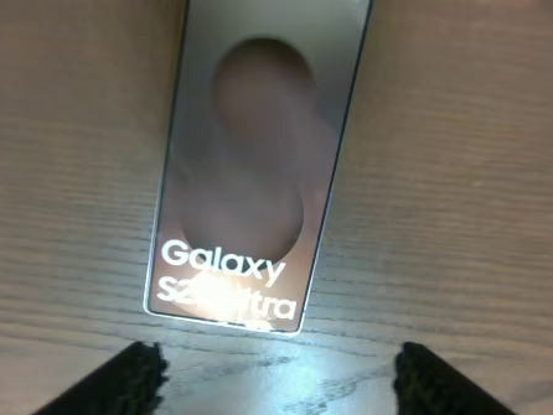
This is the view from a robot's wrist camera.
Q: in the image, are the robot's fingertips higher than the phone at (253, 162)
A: no
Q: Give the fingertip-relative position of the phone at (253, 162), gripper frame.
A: 1.2 centimetres to the left, then 1.5 centimetres up, then 11.0 centimetres forward
